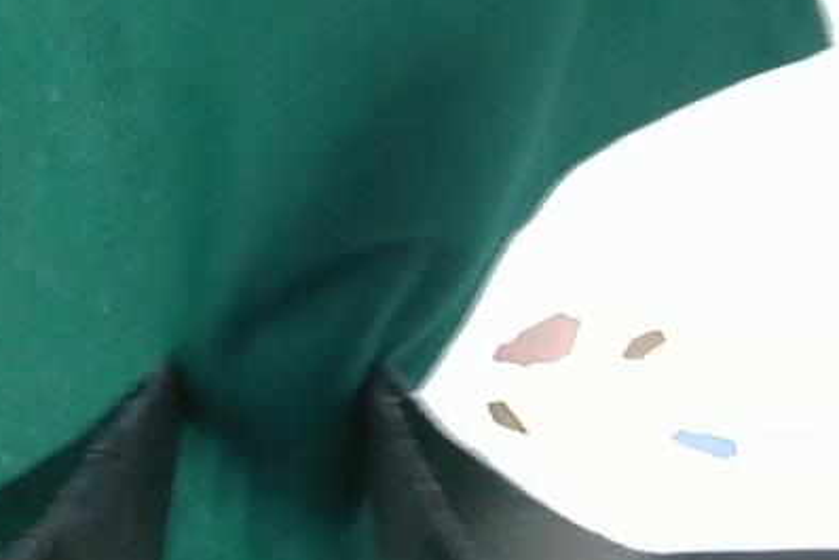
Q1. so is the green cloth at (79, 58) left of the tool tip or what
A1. yes

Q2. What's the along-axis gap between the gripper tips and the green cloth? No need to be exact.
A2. 2 inches

